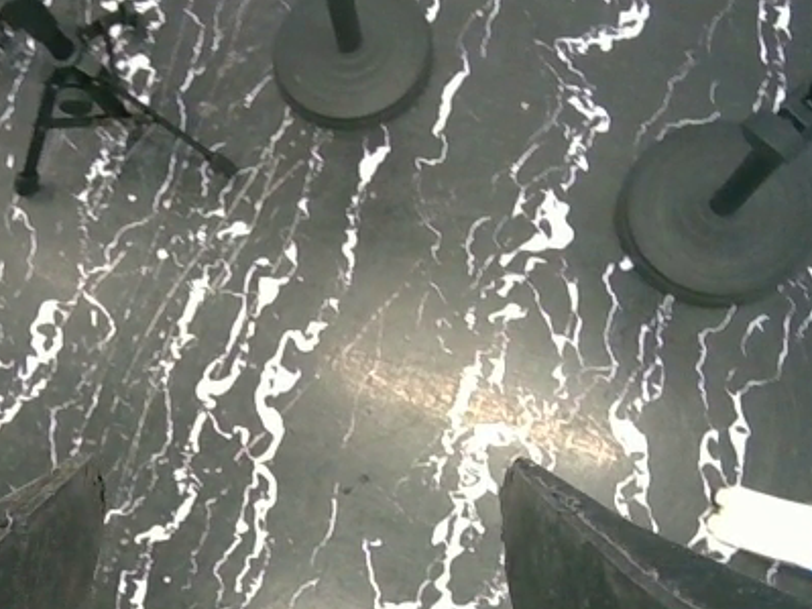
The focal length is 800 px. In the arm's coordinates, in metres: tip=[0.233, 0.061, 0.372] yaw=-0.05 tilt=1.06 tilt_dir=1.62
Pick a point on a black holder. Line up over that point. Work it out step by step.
Black holder: at (719, 208)
Where the gripper would land: (404, 511)
Gap right in the picture ≈ 0.190 m
Gap up in the picture ≈ 0.176 m
Picture right, in the arm's axes = (cos(yaw), sin(yaw)) = (cos(-0.05), sin(-0.05)) = (0.999, -0.050)
Picture up, in the arm's axes = (-sin(yaw), cos(yaw)) = (0.050, 0.999)
Move = gap right × picture right + gap up × picture up = 0.190 × (0.999, -0.050) + 0.176 × (0.050, 0.999) = (0.199, 0.166) m
Goal = tip + move = (0.233, 0.061) + (0.199, 0.166) = (0.432, 0.227) m
Length of the move = √(0.199² + 0.166²) = 0.259 m
Already lined up (within 0.02 m)? 0.259 ≥ 0.02, so no
